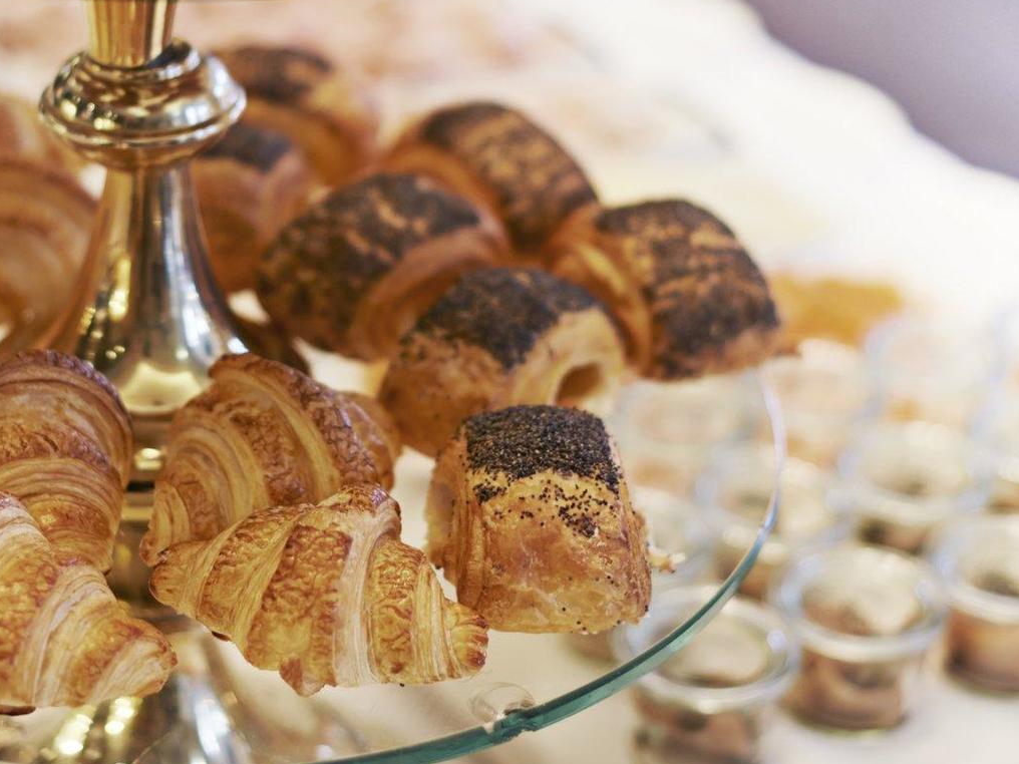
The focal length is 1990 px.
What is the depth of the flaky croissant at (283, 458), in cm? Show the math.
Edge pixels: (144, 535), (395, 455)
Real span ≈ 10.6 cm
Apparent span = sqrt((395 - 144)^2 + (535 - 455)^2) = 263 px
Depth = focal length * real span / apparent span = 1990 * 10.6 / 263 = 80.2 cm
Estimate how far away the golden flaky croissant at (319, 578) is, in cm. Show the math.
Edge pixels: (151, 590), (444, 590)
Real span ≈ 10.6 cm
Apparent span = 444 - 151 = 293 px
Depth = focal length * real span / apparent span = 1990 * 10.6 / 293 = 72.0 cm
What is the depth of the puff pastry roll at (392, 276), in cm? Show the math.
Edge pixels: (285, 330), (460, 195)
Real span ≈ 10.9 cm
Apparent span = sqrt((460 - 285)^2 + (330 - 195)^2) = 221 px
Depth = focal length * real span / apparent span = 1990 * 10.9 / 221 = 98.1 cm
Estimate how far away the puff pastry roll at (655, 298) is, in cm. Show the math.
Edge pixels: (556, 272), (764, 273)
Real span ≈ 10.1 cm
Apparent span = sqrt((764 - 556)^2 + (273 - 272)^2) = 208 px
Depth = focal length * real span / apparent span = 1990 * 10.1 / 208 = 96.6 cm
